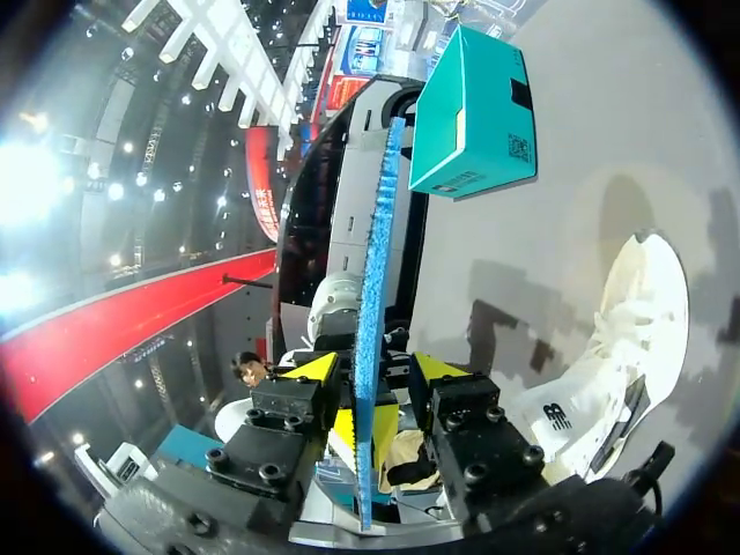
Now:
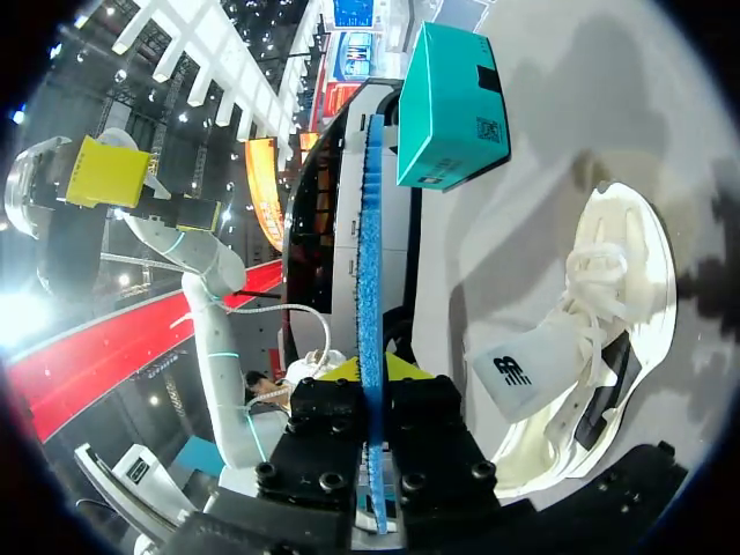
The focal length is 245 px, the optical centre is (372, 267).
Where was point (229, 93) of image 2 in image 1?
[234, 78]
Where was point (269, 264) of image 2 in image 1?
[262, 253]
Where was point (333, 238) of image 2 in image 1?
[329, 233]
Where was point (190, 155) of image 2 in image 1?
[190, 138]
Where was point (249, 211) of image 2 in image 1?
[244, 198]
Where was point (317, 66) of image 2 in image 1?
[324, 58]
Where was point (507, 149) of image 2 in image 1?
[534, 168]
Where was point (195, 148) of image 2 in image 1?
[196, 131]
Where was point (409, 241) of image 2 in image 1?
[406, 240]
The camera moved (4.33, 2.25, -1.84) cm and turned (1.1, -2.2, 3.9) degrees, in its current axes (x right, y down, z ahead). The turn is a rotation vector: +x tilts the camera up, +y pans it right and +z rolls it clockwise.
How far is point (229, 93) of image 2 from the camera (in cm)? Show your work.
In image 1: (234, 78)
Lens distortion: too large to triangulate
Depth ~ 443.4 cm
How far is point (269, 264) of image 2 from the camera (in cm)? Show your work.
In image 1: (262, 253)
Lens distortion: too large to triangulate
Depth ~ 658.9 cm
